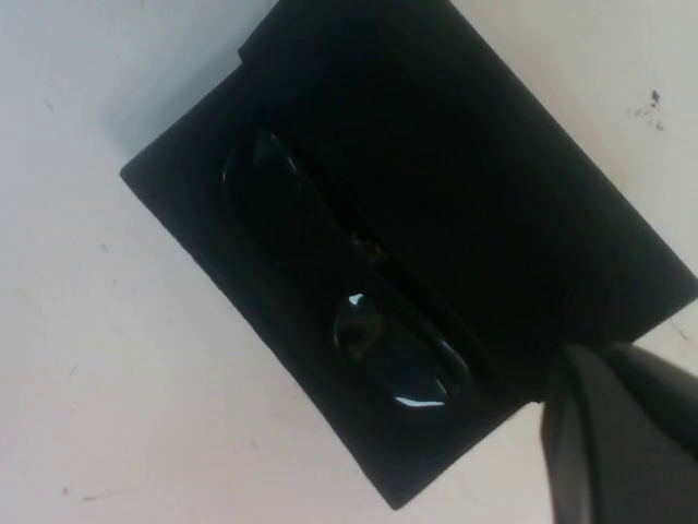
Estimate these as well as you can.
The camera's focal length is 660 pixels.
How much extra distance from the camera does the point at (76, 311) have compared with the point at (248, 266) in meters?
0.049
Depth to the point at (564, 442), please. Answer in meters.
0.108
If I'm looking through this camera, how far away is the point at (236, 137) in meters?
0.264
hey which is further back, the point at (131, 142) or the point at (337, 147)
point at (131, 142)
